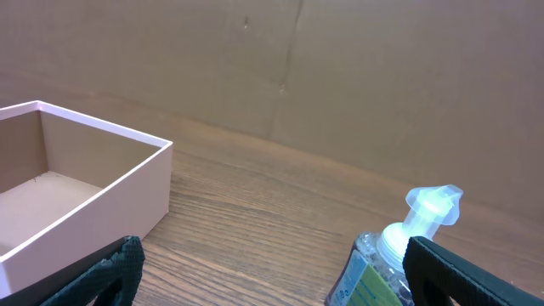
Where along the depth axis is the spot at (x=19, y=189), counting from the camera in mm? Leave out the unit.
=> 340
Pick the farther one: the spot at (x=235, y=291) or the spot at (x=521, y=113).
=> spot at (x=521, y=113)
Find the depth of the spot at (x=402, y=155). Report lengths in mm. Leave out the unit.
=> 591
